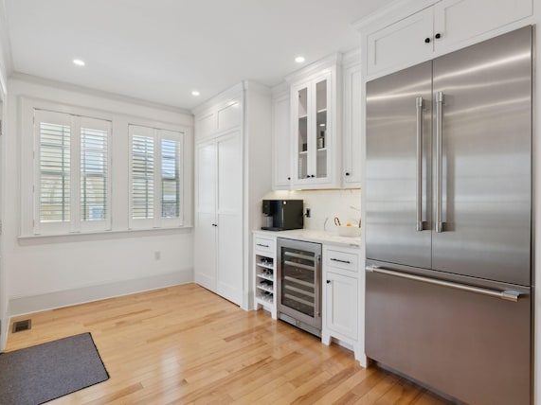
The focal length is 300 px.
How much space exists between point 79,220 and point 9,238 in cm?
69

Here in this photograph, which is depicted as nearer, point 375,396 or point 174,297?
point 375,396

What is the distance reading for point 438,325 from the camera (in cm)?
195

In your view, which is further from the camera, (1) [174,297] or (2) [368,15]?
(1) [174,297]

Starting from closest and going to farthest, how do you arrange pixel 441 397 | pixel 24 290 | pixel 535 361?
pixel 535 361, pixel 441 397, pixel 24 290

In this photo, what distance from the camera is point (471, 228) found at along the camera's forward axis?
1791mm

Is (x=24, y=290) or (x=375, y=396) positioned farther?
(x=24, y=290)

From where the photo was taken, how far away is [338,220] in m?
3.33

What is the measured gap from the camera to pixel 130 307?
3.73 metres

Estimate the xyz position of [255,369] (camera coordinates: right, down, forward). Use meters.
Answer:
(-0.12, 1.32, 2.36)

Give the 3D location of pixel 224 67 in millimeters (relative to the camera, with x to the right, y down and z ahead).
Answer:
(-510, -1481, 3268)

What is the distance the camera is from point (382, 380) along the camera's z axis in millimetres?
2208

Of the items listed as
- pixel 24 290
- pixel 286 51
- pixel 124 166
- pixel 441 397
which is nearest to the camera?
pixel 441 397

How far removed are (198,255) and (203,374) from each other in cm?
252

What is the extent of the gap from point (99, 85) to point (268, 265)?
3.12 m

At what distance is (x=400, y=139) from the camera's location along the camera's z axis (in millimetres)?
2157

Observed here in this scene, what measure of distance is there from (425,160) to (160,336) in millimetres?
2835

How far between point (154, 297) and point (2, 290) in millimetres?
1653

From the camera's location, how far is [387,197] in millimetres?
2219

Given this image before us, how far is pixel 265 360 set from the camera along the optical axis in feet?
8.13

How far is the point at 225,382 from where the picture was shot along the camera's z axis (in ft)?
7.19

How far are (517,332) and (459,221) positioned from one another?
2.16 ft

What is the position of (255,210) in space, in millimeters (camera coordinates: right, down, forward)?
(-188, 100, 3690)
